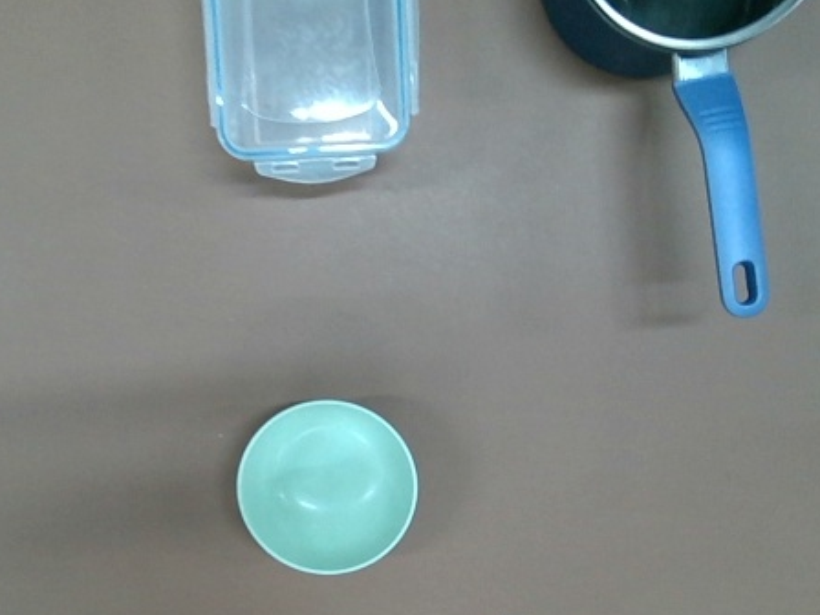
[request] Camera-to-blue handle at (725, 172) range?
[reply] Roughly 451 millimetres.
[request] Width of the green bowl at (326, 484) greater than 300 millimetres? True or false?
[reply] false
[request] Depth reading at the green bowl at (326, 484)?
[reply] 575 millimetres from the camera.
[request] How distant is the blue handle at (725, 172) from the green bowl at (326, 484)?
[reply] Best guess: 360 millimetres.
